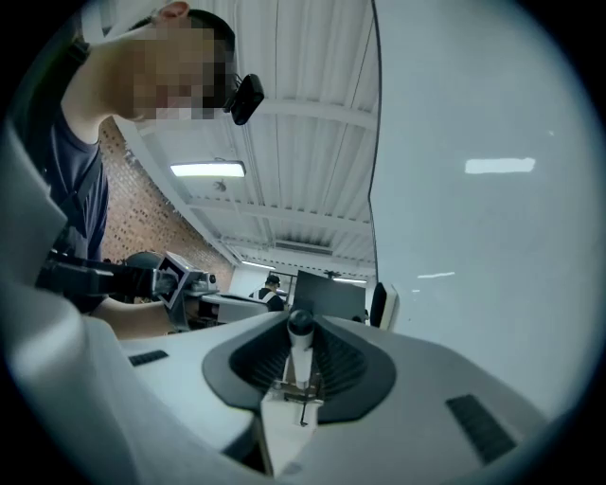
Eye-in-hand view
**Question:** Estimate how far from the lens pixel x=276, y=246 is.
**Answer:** around 3.391 meters

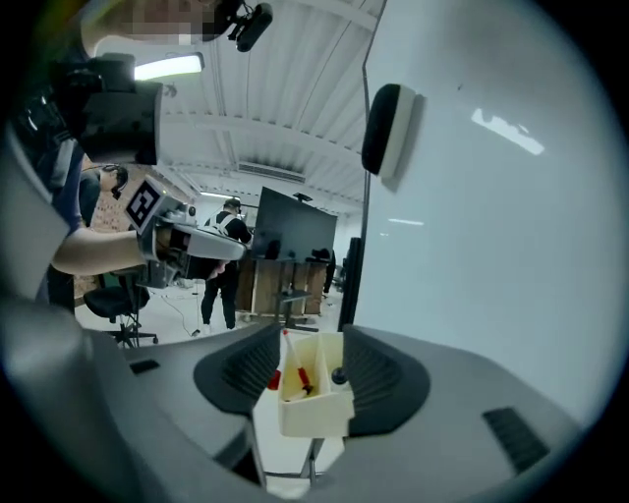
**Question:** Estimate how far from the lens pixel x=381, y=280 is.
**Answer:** around 0.164 meters

